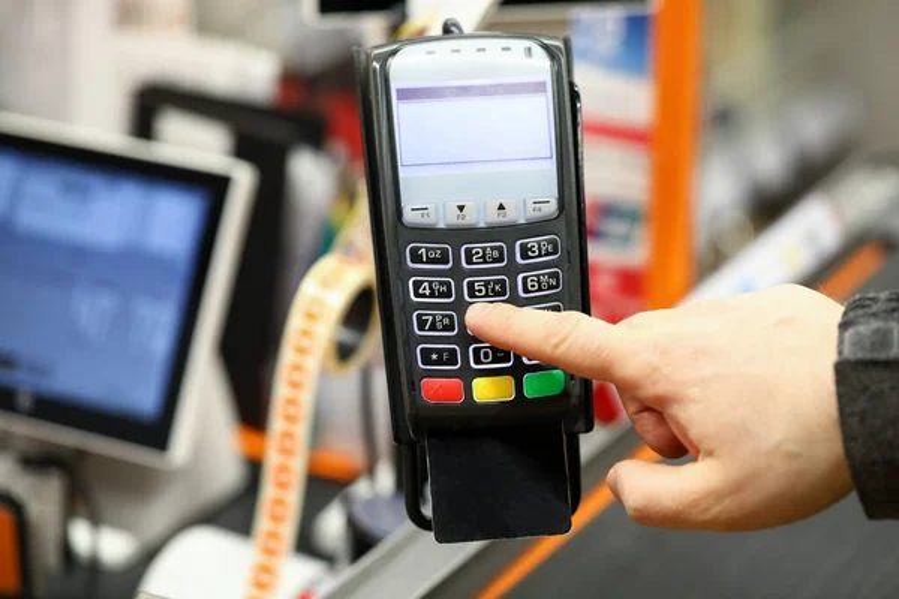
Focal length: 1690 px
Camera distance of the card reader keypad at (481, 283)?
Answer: 66.1 centimetres.
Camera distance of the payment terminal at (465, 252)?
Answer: 66.1 centimetres.
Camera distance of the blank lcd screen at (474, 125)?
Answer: 66.9 centimetres.
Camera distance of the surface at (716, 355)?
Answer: 64.3 centimetres.
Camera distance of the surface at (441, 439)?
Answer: 67.2 centimetres.
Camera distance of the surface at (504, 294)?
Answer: 66.2 centimetres.
